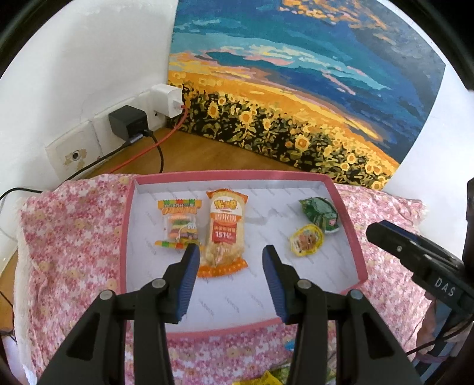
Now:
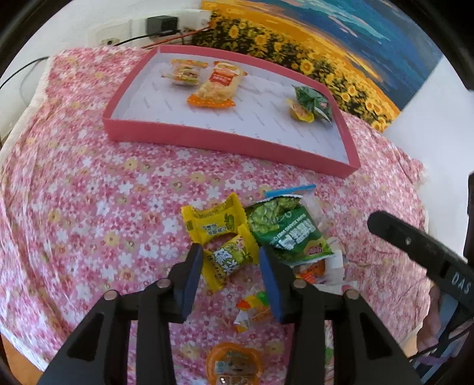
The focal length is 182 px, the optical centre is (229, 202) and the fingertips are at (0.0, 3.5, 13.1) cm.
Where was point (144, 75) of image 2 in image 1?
[133, 226]
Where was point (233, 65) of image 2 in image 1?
[231, 197]
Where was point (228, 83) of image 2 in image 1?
[234, 239]
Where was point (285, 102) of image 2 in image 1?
[292, 223]
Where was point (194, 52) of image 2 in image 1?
[180, 178]
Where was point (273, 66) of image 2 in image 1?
[271, 170]
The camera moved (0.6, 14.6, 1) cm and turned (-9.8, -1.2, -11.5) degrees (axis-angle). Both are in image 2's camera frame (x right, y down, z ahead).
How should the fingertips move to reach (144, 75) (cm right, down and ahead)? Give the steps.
Match in image 1: (133, 226)
Lens distortion: too large to triangulate
Depth by eye: about 17.8 cm
Right of the camera: about -11.3 cm
Down from the camera: about -16.8 cm
From the fingertips = (right, down, depth) - fingertips = (-11.3, -16.8, 17.8) - (0.0, 3.5, 13.1) = (-11.3, -20.3, 4.7) cm
Between the fingers? no
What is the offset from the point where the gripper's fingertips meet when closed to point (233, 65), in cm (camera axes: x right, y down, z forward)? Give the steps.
Match in image 1: (231, 197)
Lens distortion: too large to triangulate
Depth by eye: about 19.6 cm
Right of the camera: about 0.5 cm
Down from the camera: about -18.5 cm
From the fingertips = (right, down, depth) - fingertips = (0.5, -18.5, 19.6) - (0.0, 3.5, 13.1) = (0.5, -22.0, 6.5) cm
Between the fingers? no
